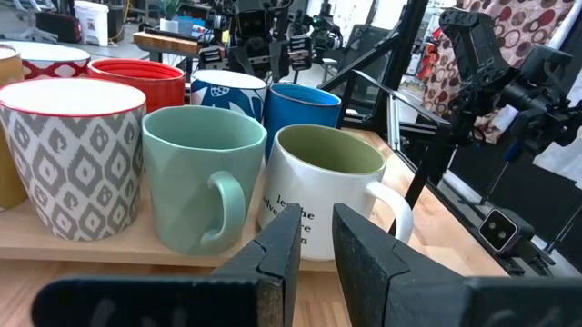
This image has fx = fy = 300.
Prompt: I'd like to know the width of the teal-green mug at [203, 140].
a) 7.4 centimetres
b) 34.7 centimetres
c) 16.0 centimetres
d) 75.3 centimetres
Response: a) 7.4 centimetres

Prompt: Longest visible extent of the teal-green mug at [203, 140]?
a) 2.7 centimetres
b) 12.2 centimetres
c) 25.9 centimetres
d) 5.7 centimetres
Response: b) 12.2 centimetres

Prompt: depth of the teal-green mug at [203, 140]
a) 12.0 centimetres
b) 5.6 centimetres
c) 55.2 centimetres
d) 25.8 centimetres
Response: d) 25.8 centimetres

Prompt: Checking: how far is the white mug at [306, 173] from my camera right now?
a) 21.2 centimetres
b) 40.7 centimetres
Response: a) 21.2 centimetres

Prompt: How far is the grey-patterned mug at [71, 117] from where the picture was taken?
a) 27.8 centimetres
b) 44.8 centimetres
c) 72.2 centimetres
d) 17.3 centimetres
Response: d) 17.3 centimetres

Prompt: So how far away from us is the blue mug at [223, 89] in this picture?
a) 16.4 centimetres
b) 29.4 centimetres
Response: b) 29.4 centimetres

